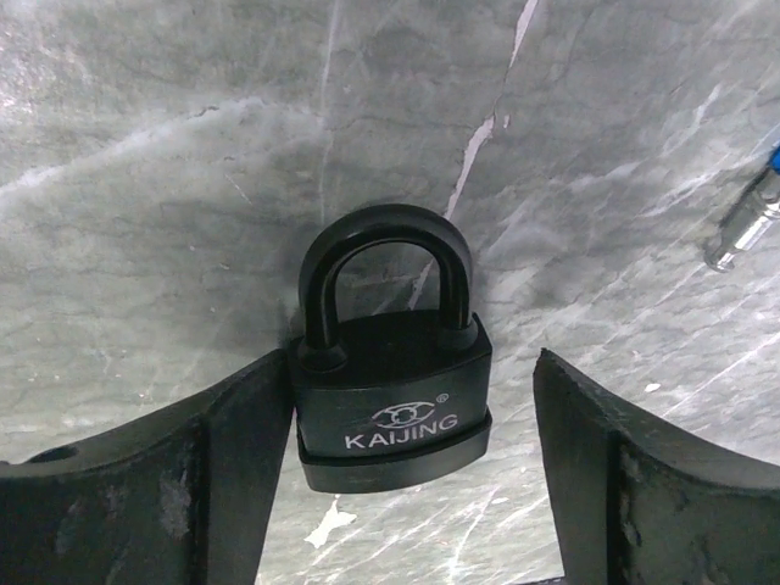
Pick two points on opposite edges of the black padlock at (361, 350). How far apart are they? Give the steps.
True size ≈ 5.2 cm
Opposite edges: (291, 358), (487, 336)
Apparent size = √((487 - 291)² + (358 - 336)²) = 197 px
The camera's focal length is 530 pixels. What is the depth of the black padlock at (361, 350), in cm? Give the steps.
Depth = focal length × true size / apparent size = 530 × 5.2 / 197 = 14.0 cm
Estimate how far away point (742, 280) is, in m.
0.180
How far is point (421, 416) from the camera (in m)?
0.140
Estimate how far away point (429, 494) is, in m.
0.235
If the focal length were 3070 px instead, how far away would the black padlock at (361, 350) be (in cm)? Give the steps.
Depth = focal length × true size / apparent size = 3070 × 5.2 / 197 = 81.0 cm
